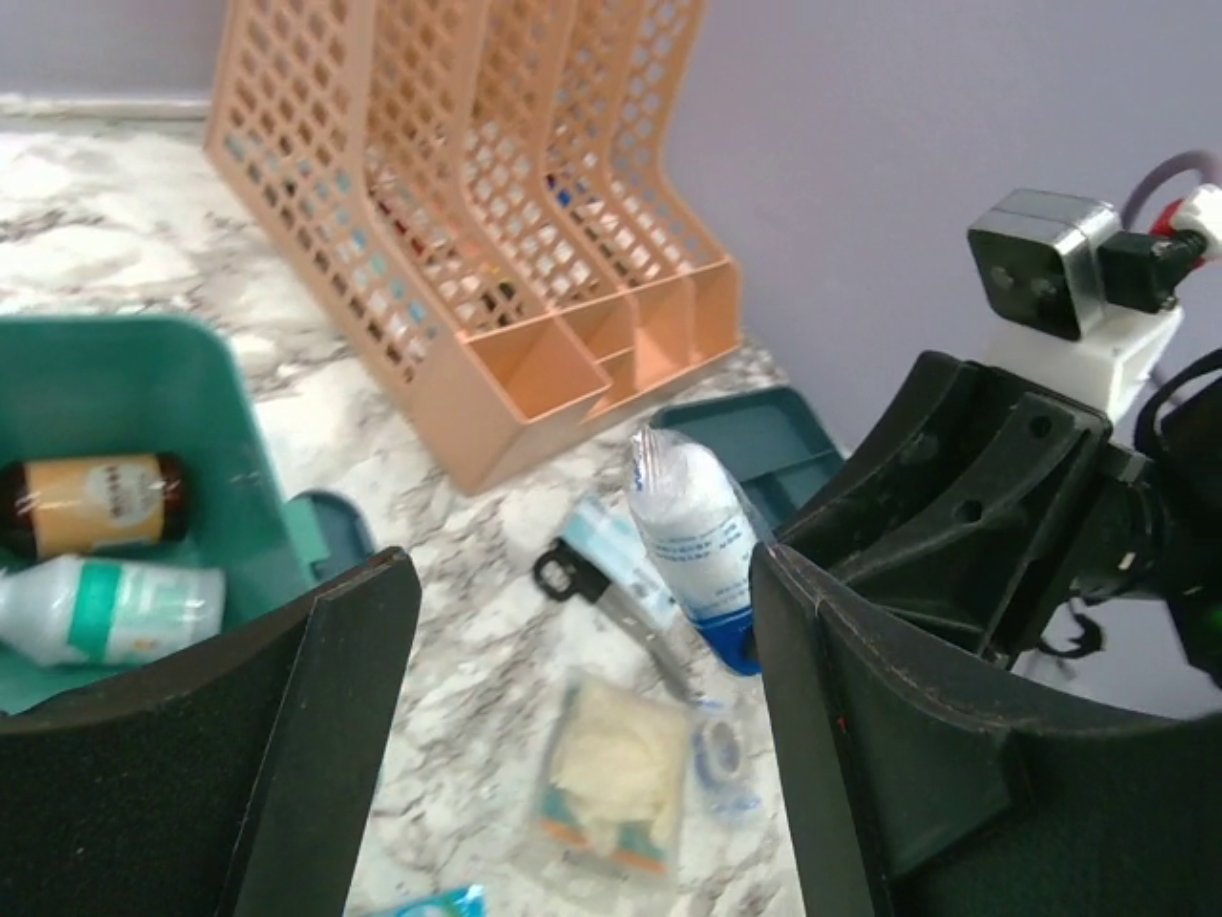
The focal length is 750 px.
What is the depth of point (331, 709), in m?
0.103
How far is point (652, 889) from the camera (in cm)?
41.3
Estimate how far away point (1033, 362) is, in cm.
26.0
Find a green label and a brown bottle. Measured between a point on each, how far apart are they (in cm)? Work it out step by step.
Green label: pixel (96, 602), depth ≈ 30.3 cm
Brown bottle: pixel (96, 501), depth ≈ 32.4 cm
Difference in the image plane ≈ 4.3 cm
Depth difference = 32.4 − 30.3 = 2.1 cm
Distance = √(difference in the image plane² + depth difference²) = √(4.3² + 2.1²) = 4.8 cm
